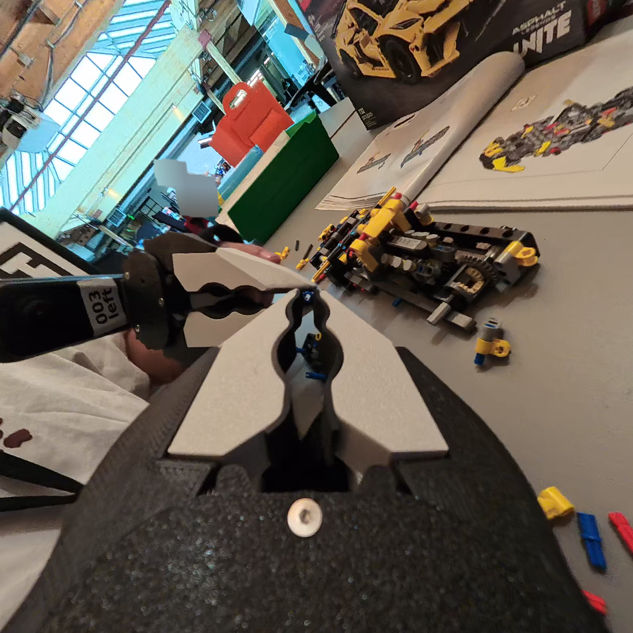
(1) I'm trying to figure out if the grey table seen at <575, 405> or the open booklet seen at <520, 149> is closer to the camera. Which? Format: JSON
Solution: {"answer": "grey table"}
(2) how far away is the surface at <11, 324> from the camera in this shot
Use centimetres. Format: JSON
Solution: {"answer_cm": 14.4}
(3) Depth estimate for the surface at <191, 467>, please. Use centimetres. Format: JSON
Solution: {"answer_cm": 6.0}
(4) Pick the farther one: the surface at <200, 443> or the surface at <96, 306>. Format: JSON
Solution: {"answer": "surface at <96, 306>"}
(5) I wonder if the surface at <222, 326> is further away from the camera than the surface at <493, 176>. Format: JSON
Solution: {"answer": false}
(6) Give me the range from the camera to the surface at <210, 162>. Use centimetres. Format: JSON
Solution: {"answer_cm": 470.4}
